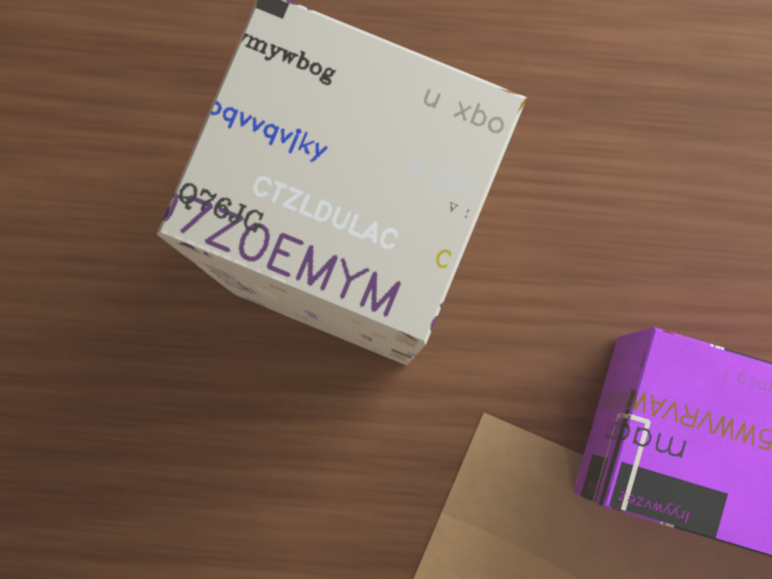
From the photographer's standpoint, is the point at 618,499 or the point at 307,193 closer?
the point at 307,193

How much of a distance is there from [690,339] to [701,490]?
0.166ft

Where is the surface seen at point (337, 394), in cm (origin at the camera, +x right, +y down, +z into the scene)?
(-1.9, 4.1, 57.9)

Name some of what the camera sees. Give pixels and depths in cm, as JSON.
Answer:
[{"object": "box", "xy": [339, 177], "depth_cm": 37.4}]

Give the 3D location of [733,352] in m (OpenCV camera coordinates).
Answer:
(0.117, 0.021, 0.503)

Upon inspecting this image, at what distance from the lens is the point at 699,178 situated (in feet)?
1.924

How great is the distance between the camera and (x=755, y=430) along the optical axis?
501 millimetres

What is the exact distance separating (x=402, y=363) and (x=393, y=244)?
20.9 centimetres

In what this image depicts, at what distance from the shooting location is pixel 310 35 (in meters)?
0.377

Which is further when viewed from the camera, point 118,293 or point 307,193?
point 118,293

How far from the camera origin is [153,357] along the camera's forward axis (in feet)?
1.901

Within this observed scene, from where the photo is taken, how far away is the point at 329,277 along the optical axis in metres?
0.372

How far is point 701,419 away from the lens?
1.644 ft

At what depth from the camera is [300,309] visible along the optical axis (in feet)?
1.535

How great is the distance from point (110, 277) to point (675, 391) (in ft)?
0.733

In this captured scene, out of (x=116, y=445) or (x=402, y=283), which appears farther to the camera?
(x=116, y=445)

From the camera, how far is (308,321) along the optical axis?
54.2 centimetres

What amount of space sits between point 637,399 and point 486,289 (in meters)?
0.100
